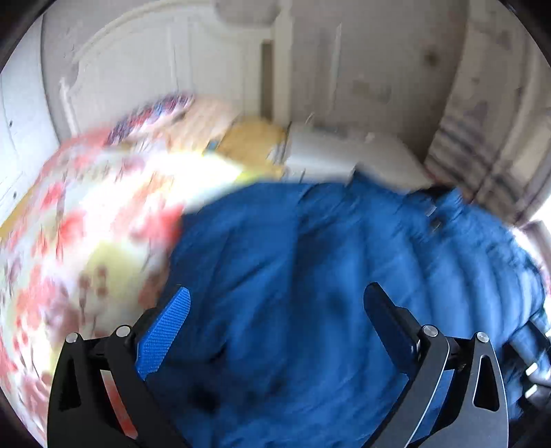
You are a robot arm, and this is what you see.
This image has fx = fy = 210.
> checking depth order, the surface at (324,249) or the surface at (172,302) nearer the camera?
surface at (172,302)
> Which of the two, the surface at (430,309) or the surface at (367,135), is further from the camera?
surface at (367,135)
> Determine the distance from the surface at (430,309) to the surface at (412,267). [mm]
47
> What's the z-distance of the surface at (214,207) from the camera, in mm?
211
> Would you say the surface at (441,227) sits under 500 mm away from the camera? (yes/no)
Yes.
